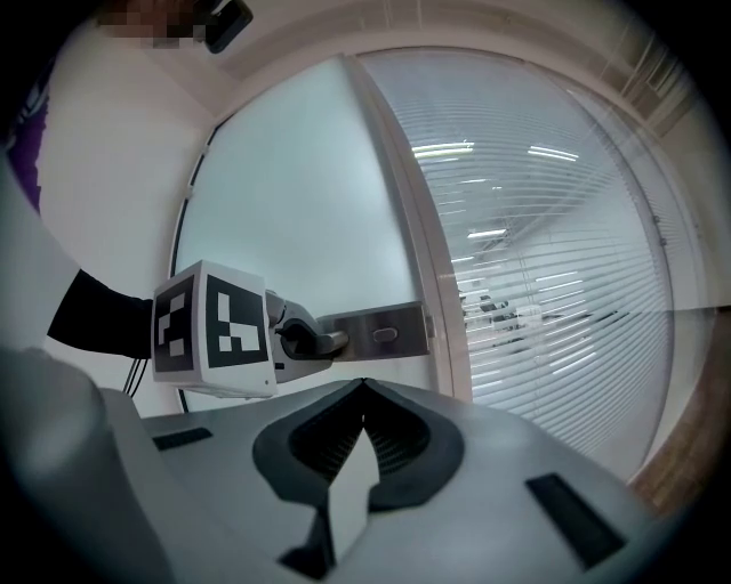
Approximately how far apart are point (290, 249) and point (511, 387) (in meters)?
0.522

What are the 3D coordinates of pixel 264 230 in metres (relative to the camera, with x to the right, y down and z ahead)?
(-0.253, -0.156, 0.381)

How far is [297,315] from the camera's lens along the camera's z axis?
19.4 cm

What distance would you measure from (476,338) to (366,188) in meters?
0.361

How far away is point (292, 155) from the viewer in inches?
15.44

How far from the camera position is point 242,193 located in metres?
0.421

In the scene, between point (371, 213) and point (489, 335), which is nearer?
point (489, 335)

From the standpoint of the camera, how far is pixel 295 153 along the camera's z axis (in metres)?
0.391

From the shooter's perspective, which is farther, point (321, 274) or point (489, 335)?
point (321, 274)

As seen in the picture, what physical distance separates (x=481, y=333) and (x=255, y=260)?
1.652ft

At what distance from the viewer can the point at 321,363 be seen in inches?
8.04

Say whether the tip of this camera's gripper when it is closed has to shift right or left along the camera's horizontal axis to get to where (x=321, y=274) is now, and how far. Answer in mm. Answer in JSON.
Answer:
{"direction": "left", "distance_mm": 82}

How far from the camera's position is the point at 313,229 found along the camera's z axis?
352 millimetres

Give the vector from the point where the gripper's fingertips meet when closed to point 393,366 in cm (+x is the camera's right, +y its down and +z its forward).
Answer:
(5.8, 8.1, 19.2)

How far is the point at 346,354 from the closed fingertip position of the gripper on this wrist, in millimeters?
122

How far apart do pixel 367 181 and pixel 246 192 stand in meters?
0.382

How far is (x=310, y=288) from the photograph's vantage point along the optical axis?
0.341 meters

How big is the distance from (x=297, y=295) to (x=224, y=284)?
26.4 cm

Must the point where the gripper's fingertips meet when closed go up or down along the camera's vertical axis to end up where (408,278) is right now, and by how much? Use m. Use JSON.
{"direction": "up", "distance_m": 0.079}

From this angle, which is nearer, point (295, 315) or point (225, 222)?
point (295, 315)

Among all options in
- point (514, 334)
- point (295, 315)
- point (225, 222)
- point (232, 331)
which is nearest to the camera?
point (232, 331)

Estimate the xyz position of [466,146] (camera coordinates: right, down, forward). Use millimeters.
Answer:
(224, -327, 281)

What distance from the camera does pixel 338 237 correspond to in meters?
0.339

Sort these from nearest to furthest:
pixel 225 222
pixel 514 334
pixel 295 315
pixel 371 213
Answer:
pixel 295 315
pixel 514 334
pixel 371 213
pixel 225 222

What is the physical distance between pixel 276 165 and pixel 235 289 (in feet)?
1.674

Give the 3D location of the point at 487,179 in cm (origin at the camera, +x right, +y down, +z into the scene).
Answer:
(24.7, -23.1, 27.0)

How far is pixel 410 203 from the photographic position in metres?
0.287
